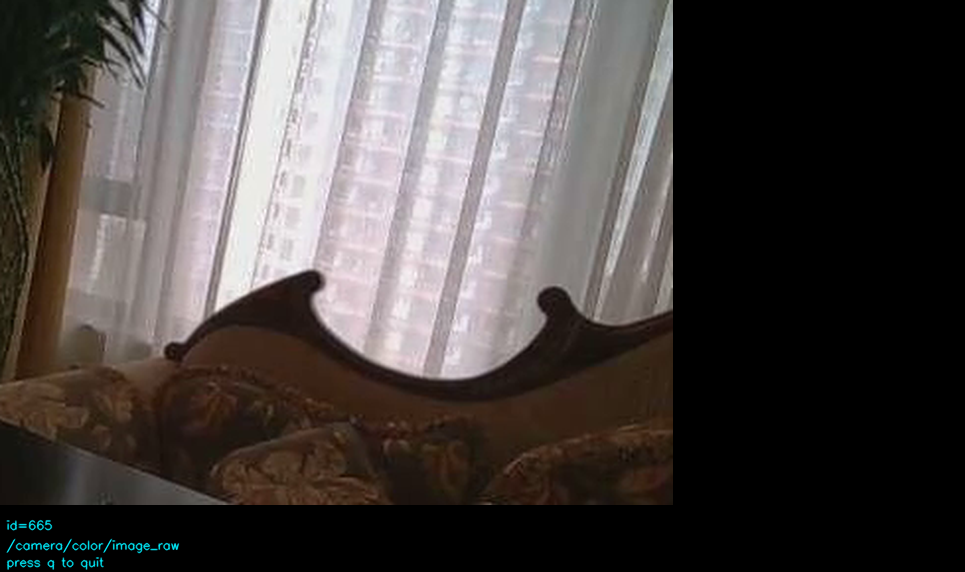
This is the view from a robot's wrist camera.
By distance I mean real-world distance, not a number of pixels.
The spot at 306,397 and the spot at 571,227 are 1.02 metres apart.
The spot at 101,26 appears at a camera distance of 2.17 metres.
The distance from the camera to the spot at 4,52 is 1.95 metres.
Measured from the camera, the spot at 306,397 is 1.67 metres away.
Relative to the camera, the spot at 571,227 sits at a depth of 2.27 metres.
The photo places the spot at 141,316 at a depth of 2.72 metres.
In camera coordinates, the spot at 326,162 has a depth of 2.50 metres.
